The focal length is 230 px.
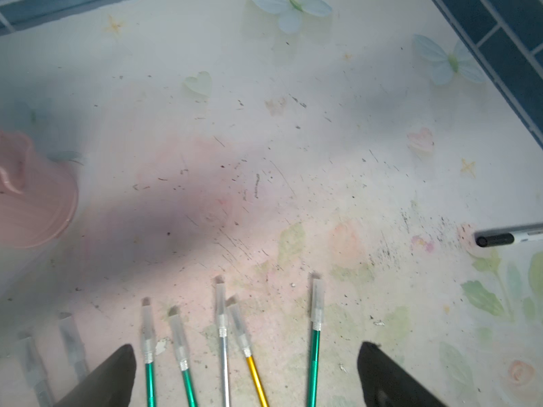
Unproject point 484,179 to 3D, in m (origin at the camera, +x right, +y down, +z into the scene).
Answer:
(0.266, -0.027, 0.324)

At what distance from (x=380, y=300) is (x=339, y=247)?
0.221 feet

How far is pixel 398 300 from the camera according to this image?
0.850 ft

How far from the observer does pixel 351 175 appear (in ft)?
0.948

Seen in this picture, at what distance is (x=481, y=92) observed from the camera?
1.199 ft

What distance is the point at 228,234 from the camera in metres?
0.240

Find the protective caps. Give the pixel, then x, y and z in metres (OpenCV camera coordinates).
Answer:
(147,327), at (-0.119, 0.112, 0.201)

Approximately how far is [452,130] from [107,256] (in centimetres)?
44.3

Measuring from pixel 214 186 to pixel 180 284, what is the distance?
0.103 metres

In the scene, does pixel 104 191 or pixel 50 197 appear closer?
pixel 50 197

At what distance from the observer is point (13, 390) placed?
16.5 centimetres

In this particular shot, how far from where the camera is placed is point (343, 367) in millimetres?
230

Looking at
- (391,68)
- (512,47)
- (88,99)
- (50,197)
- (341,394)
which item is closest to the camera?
(50,197)

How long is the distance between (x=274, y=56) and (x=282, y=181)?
0.165 meters

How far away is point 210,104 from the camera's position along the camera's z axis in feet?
0.909

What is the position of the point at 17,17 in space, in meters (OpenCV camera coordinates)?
(-0.314, -0.216, 0.261)

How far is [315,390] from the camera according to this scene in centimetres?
21.5

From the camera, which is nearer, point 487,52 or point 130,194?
point 130,194
